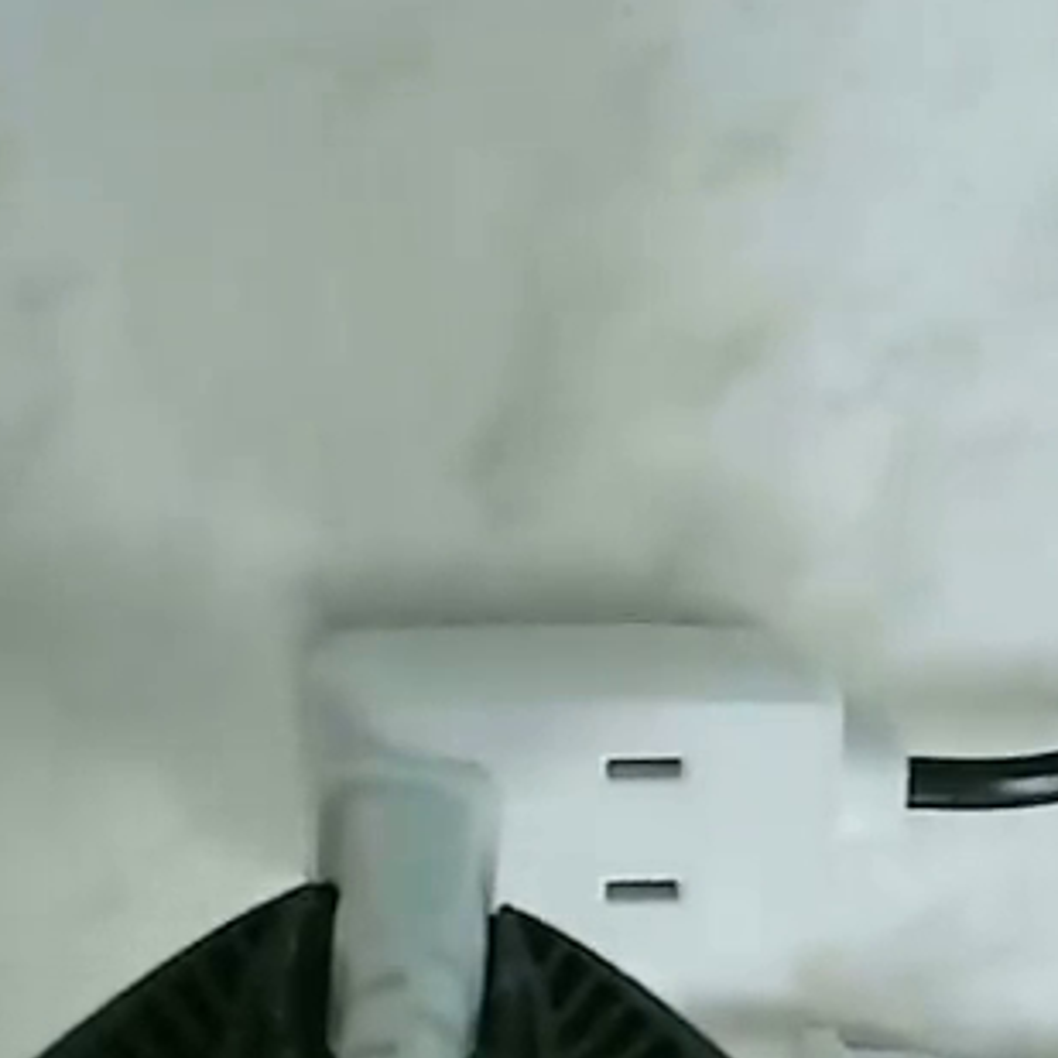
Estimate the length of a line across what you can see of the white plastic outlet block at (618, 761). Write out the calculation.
Real span ≈ 4.9 cm
Endpoints: (401, 631), (824, 885)
Span in pixels = √((824 - 401)² + (885 - 631)²) = 493 px
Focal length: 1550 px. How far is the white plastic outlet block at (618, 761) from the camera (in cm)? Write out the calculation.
Distance from the camera = focal length · real span / span in pixels = 1550 · 4.9 / 493 = 15.4 cm
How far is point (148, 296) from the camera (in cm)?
14.2
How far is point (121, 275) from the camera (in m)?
0.14
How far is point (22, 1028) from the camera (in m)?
0.16
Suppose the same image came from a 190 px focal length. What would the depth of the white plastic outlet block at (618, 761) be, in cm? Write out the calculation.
Distance from the camera = focal length · real span / span in pixels = 190 · 4.9 / 493 = 1.9 cm
